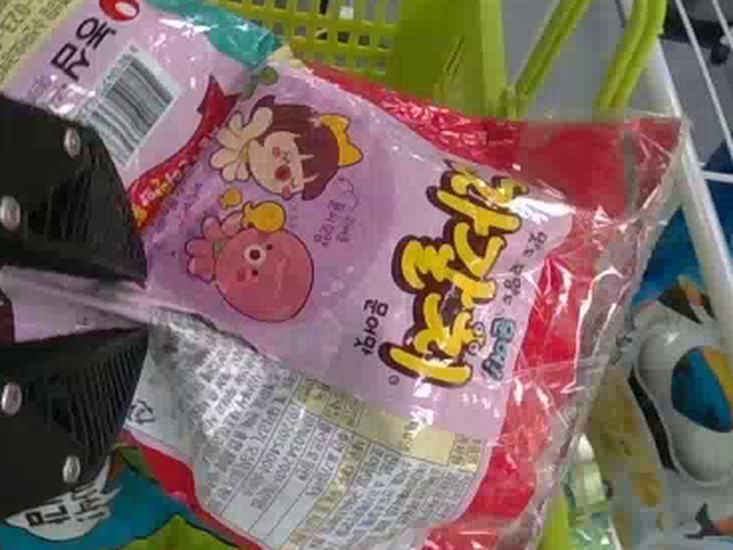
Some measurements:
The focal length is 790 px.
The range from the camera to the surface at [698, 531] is 46.2 cm.
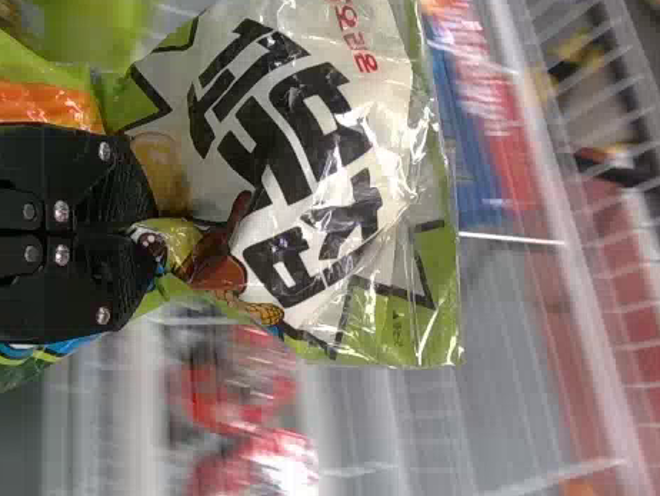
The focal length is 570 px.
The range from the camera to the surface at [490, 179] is 45.9 cm.
